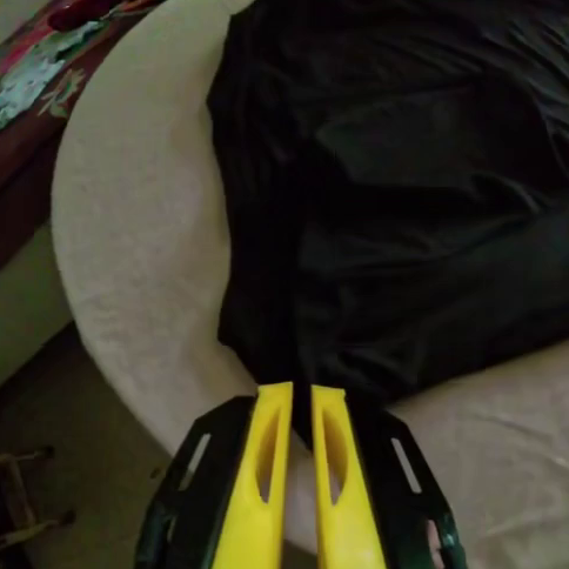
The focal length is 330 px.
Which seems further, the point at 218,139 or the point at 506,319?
the point at 218,139

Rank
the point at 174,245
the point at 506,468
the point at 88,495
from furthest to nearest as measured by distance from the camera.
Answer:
the point at 88,495 → the point at 174,245 → the point at 506,468

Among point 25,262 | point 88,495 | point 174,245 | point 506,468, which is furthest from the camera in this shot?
point 88,495

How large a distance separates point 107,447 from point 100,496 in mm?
214

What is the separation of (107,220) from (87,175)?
0.083m

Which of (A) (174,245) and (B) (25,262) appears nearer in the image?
(A) (174,245)

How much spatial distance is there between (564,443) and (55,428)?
1608 millimetres

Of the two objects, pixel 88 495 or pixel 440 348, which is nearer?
pixel 440 348

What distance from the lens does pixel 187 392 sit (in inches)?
8.38

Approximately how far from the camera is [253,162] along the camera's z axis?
0.261 m

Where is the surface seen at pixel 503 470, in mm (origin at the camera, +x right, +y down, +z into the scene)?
(140, 107, 154)

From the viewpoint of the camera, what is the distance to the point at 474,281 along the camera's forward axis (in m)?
0.190

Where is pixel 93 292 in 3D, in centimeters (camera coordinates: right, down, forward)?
(-16.3, -0.3, 26.3)

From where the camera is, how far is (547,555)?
4.77 inches

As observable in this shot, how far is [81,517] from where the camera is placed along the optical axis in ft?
3.215

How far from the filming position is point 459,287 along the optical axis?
191 millimetres

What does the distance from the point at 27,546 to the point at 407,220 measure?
6.609 feet

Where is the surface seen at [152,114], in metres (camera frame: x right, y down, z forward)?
(-0.139, -0.190, 0.331)

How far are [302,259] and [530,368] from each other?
16.8cm

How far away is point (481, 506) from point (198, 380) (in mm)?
208

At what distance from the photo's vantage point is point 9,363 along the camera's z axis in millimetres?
995

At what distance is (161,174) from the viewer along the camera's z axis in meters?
0.290

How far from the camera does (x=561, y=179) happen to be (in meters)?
0.208
